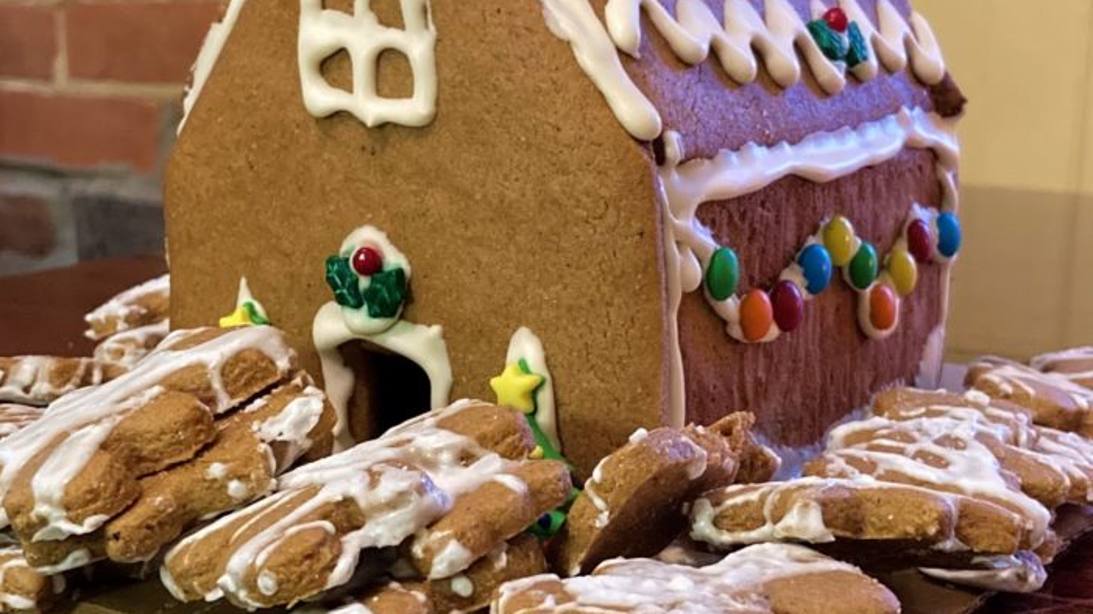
Q: Give me the range from the camera to the point at <311, 575>. [centimeters] No need to be exact.
A: 49 centimetres
Q: please estimate depth for the candy garland on wall
[centimeters] No need to be exact.
A: 62 centimetres
Q: Camera-to-point at <515, 275> range? [centimeters] No need to be exact.
A: 58 centimetres
Q: How far does the gingerbread house lie from the point of view of this shot? [centimeters] No need to be exact.
A: 57 centimetres
Q: How far away does the point at <226, 499> sit from the point where this was shot? [centimeters] No need to be exact.
A: 52 centimetres
Q: Can you measure the candy garland on wall at <822, 270> to the gingerbread house at <566, 81>? [centimeters] No need to be exact.
A: 10 centimetres
Q: What is the depth value of the point at <256, 362>? [centimeters] No need to be exact.
A: 55 centimetres
